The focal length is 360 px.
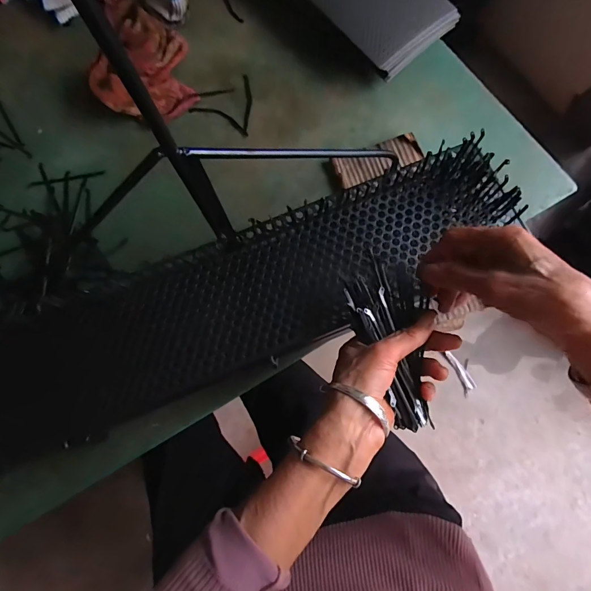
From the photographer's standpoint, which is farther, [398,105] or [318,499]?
[398,105]

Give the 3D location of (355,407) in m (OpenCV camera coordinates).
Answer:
(0.044, 0.083, 0.269)

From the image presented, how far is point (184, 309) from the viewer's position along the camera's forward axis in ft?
1.231

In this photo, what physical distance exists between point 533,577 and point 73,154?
1.331m

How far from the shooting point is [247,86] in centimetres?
54.0

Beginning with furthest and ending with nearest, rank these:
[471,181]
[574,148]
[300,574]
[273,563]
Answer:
[574,148] > [471,181] > [300,574] > [273,563]

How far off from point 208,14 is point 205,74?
0.111 m

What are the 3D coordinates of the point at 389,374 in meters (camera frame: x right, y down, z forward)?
(0.075, 0.063, 0.289)

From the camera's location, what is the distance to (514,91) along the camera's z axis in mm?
1184

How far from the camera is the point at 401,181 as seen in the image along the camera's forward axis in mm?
402

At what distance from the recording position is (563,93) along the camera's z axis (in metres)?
1.094

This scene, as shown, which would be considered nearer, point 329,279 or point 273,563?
point 273,563

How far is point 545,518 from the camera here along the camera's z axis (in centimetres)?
93.8

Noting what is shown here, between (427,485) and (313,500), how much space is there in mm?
220

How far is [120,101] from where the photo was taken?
1.631 ft

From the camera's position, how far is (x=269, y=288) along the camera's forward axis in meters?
0.379

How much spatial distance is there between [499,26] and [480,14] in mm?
70

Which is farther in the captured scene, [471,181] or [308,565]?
[471,181]

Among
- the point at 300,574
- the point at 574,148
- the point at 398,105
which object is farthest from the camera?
the point at 574,148

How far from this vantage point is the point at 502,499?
0.918 meters

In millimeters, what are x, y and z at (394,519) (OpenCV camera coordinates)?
(103, 233, 378)

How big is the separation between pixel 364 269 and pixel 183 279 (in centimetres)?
18.9

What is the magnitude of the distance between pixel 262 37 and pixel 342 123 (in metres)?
0.199
